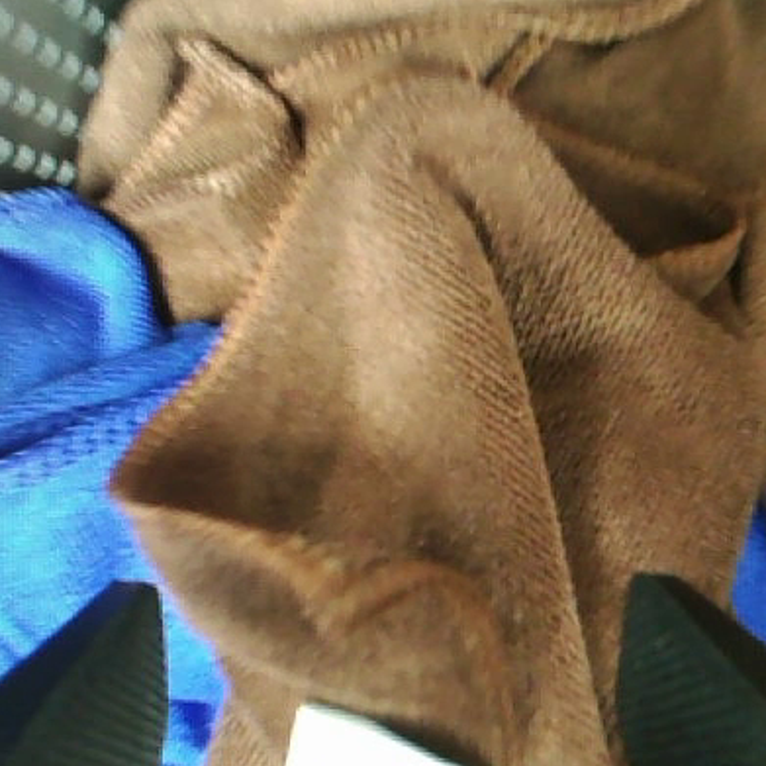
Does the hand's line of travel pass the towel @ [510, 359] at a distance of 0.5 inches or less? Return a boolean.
False

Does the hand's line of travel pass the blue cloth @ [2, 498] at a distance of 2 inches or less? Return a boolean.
False

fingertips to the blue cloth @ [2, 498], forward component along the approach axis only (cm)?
Roughly 4.5 centimeters

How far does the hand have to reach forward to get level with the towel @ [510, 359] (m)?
Roughly 0.037 meters

